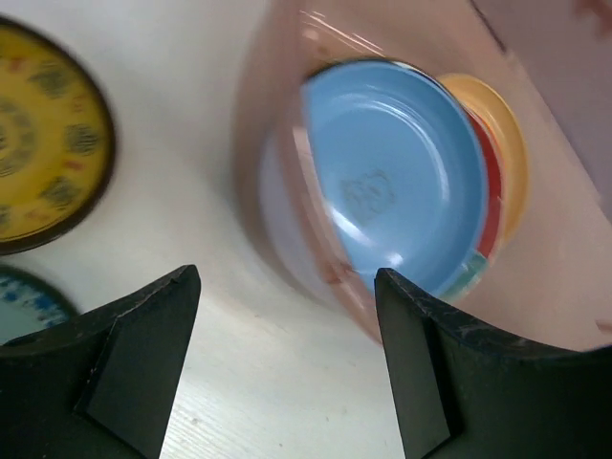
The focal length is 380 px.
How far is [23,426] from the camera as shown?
6.2 cm

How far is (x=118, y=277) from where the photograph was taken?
0.890 feet

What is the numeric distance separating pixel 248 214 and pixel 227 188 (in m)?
0.028

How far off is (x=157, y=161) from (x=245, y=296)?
0.130 meters

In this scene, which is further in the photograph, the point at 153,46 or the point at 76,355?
the point at 153,46

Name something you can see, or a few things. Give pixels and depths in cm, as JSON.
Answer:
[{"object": "yellow patterned plate", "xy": [43, 133], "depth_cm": 25.0}]

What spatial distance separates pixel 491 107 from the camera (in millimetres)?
433

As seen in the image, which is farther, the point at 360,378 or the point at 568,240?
the point at 568,240

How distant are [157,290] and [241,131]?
0.763 ft

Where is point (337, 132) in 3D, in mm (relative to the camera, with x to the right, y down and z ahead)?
(30, -79, 296)

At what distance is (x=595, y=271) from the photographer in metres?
0.598

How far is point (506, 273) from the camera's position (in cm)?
48.8

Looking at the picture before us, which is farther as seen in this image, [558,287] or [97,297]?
[558,287]

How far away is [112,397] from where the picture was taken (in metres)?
0.085

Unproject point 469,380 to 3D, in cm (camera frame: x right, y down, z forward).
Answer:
(3.0, 2.6, 6.7)

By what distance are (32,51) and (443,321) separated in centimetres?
30.1

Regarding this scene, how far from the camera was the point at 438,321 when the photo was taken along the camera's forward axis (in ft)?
0.292

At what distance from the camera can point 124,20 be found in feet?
0.922
